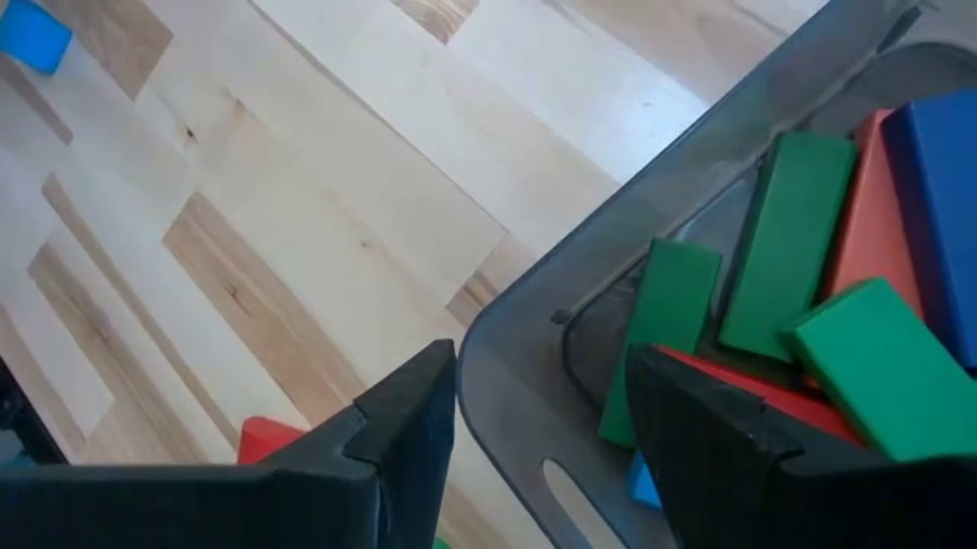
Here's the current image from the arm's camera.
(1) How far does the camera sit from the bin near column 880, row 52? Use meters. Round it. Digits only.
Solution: 0.17
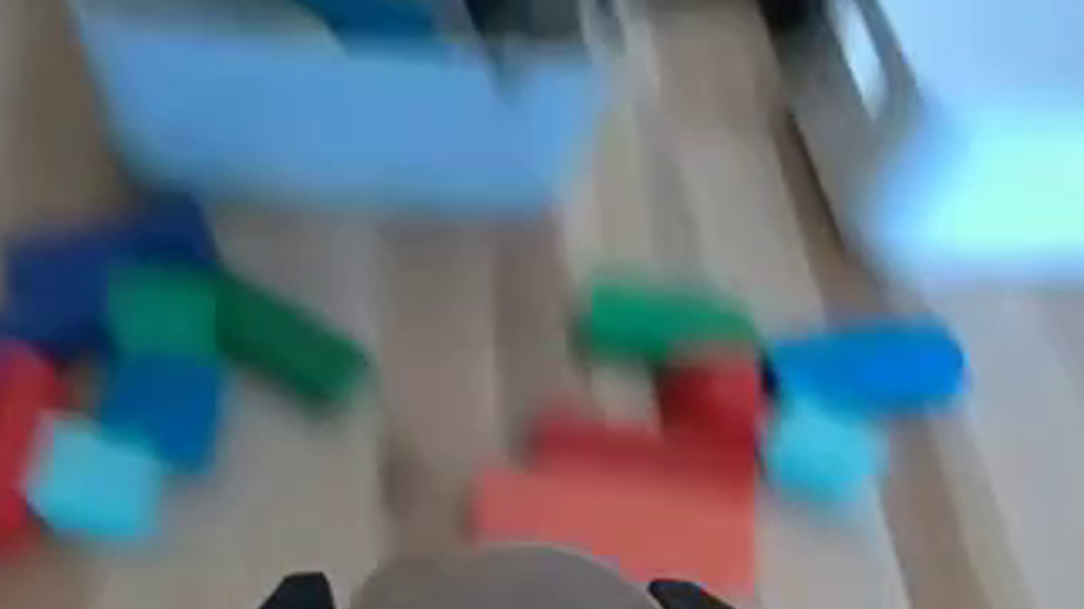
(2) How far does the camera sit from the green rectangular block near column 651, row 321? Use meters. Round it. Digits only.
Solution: 0.41
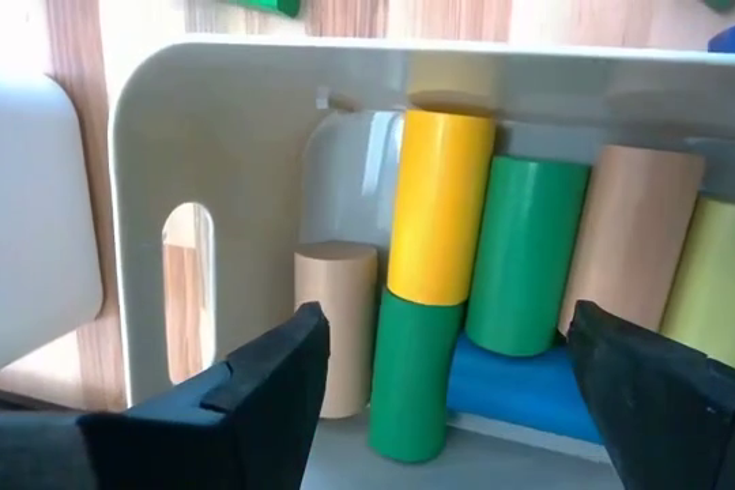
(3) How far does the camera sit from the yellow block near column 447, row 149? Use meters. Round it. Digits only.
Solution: 0.13
